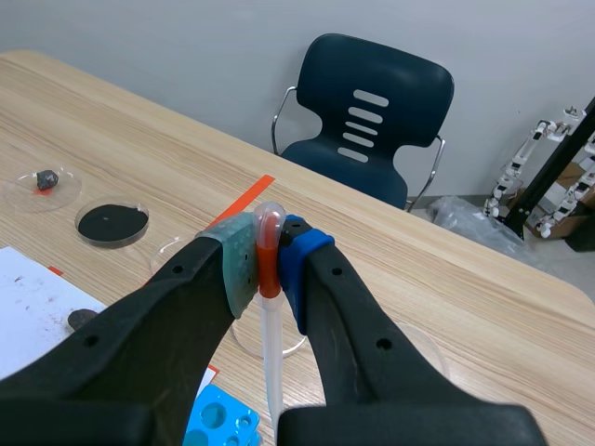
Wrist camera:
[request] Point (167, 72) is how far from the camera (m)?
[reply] Roughly 1.121 m.
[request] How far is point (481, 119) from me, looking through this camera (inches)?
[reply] Point (481, 119) sits about 56.9 in away.
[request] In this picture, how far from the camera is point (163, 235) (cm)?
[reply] It's about 48.4 cm away.
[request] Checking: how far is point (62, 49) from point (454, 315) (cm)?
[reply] About 120.8 cm, straight-line.
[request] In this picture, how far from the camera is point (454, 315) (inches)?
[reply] 18.7 in.
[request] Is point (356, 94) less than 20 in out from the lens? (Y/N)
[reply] N
